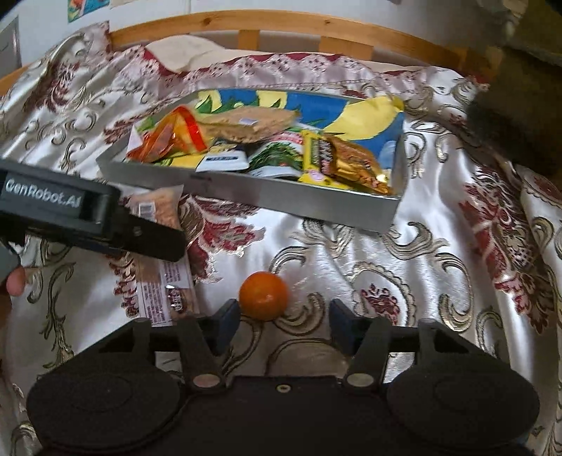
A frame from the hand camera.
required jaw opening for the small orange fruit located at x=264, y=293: 3.3 cm
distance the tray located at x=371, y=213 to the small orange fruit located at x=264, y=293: 10.0 cm
